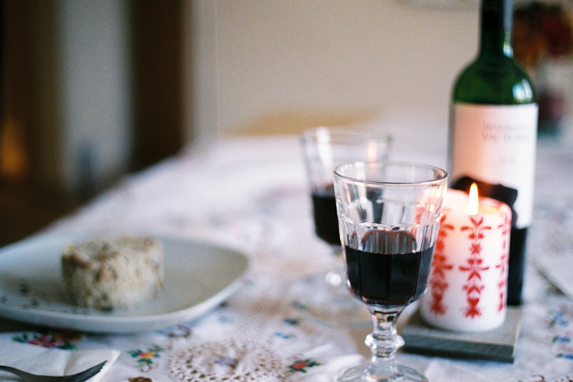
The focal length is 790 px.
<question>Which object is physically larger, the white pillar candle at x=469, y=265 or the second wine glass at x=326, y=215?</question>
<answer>second wine glass</answer>
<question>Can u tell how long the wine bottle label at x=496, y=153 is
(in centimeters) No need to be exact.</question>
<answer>10</answer>
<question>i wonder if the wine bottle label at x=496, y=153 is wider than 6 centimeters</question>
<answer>yes</answer>
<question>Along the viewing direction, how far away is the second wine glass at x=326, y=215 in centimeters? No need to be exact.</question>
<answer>69</answer>
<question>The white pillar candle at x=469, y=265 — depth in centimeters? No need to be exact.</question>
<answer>58</answer>
